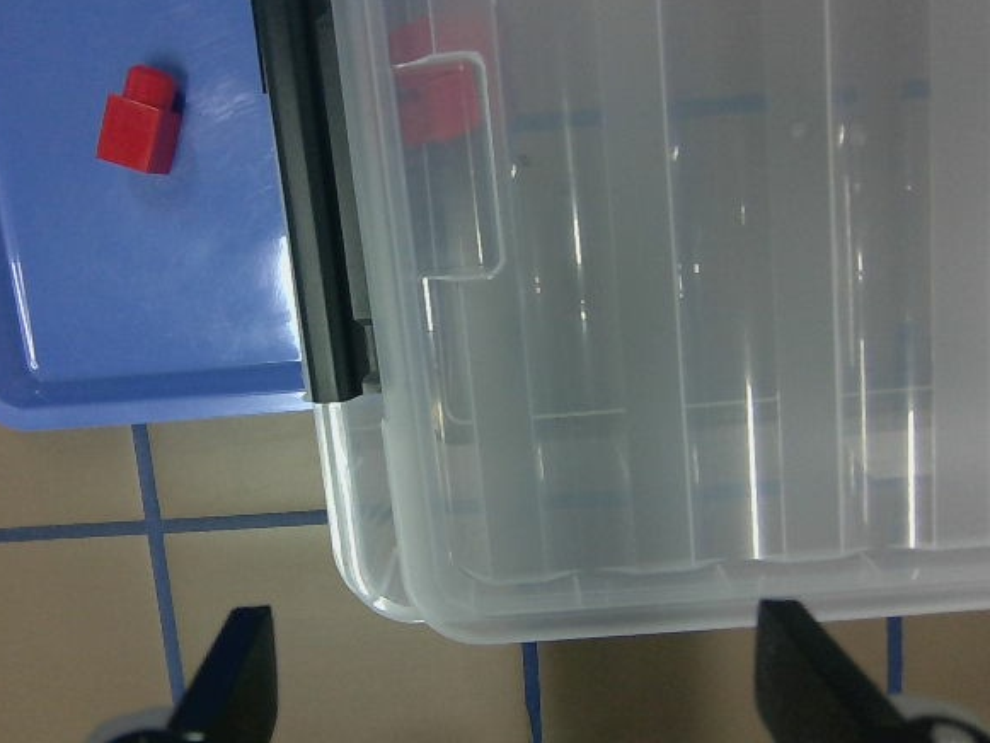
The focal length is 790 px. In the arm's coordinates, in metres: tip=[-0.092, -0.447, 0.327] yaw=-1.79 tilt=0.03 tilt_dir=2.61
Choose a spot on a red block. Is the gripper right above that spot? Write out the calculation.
Red block: pixel (140, 133)
Where the gripper would land: (479, 351)
Offset right in the image: about -0.188 m
Offset up in the image: about 0.131 m
Image right, in the arm's axes = (cos(yaw), sin(yaw)) = (cos(-1.79), sin(-1.79)) = (-0.217, -0.976)
Image up, in the arm's axes = (-sin(yaw), cos(yaw)) = (0.976, -0.217)
Move = offset right * image right + offset up * image up = -0.188 * (-0.217, -0.976) + 0.131 * (0.976, -0.217) = (0.169, 0.155) m
Target = tip + move = (-0.092, -0.447) + (0.169, 0.155) = (0.077, -0.292) m
Length of the move = sqrt(0.169^2 + 0.155^2) = 0.229 m
Lined up (within 0.02 m)? 0.229 >= 0.02, so no
